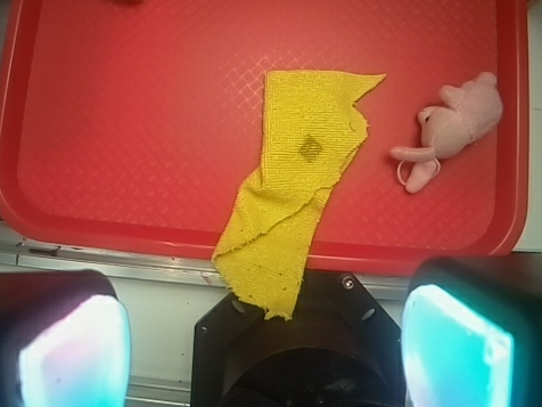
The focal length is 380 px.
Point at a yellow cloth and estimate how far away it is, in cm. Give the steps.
Location: (298, 182)
Edges: (257, 306), (326, 71)
Size in the image = sqrt((326 - 257)^2 + (306 - 71)^2) = 245 px
Physical size: about 18.0 cm
Distance from the camera = focal length * physical size / size in the image = 380 * 18.0 / 245 = 27.9 cm
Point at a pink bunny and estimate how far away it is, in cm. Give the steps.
Location: (453, 129)
Edges: (397, 167), (497, 84)
Size in the image = sqrt((497 - 397)^2 + (167 - 84)^2) = 130 px
Physical size: about 9.4 cm
Distance from the camera = focal length * physical size / size in the image = 380 * 9.4 / 130 = 27.5 cm
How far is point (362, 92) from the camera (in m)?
0.290
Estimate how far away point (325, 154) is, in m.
0.276
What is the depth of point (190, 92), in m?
0.295
